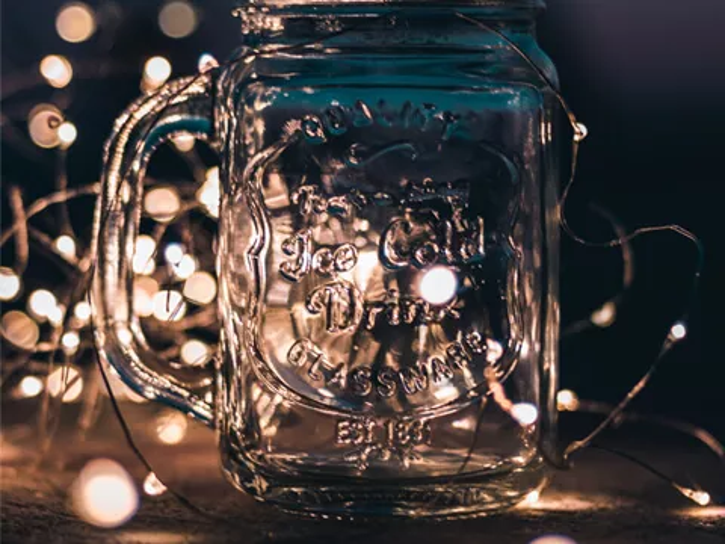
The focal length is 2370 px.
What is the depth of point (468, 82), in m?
0.579
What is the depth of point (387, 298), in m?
0.583
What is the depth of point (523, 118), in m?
0.587
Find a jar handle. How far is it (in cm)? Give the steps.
Location: (124, 231)
Edge pixels: (139, 392), (148, 95)
Span in pixels = √((148 - 139)² + (392 - 95)²) = 297 px
Physical span ≈ 7.5 cm
Distance = focal length · physical span / span in pixels = 2370 · 7.5 / 297 = 59.8 cm
